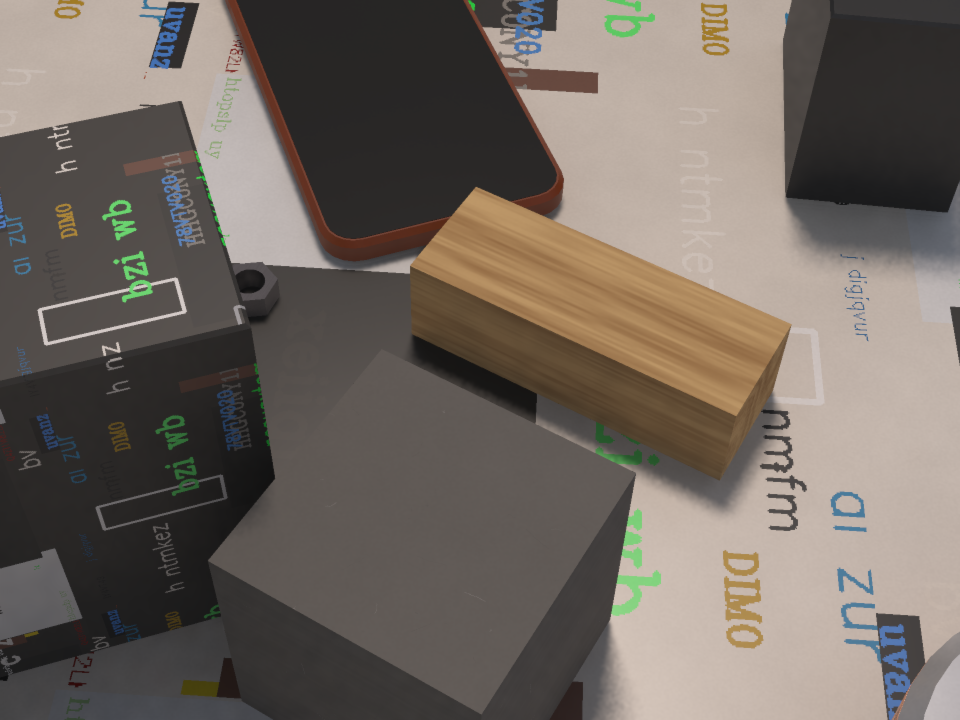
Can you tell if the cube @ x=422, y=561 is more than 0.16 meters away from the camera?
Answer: yes
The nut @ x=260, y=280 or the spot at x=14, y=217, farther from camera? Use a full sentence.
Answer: Depth comparison of the nut @ x=260, y=280 and the spot at x=14, y=217: the farther is the nut @ x=260, y=280.
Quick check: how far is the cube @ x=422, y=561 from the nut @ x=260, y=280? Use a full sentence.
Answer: Between the cube @ x=422, y=561 and the nut @ x=260, y=280, the distance is 0.137 meters.
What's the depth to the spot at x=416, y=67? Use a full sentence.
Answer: The camera is separated from the spot at x=416, y=67 by 0.437 meters.
